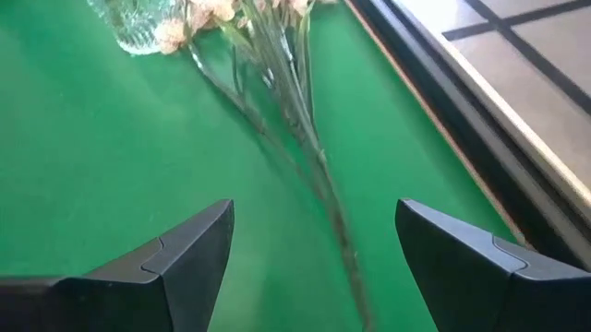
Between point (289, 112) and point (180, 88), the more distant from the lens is point (180, 88).
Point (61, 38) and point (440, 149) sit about 0.317m from each other.
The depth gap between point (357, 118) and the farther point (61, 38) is 0.082m.
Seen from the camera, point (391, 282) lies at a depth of 0.128m.
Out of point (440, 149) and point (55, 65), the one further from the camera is point (55, 65).
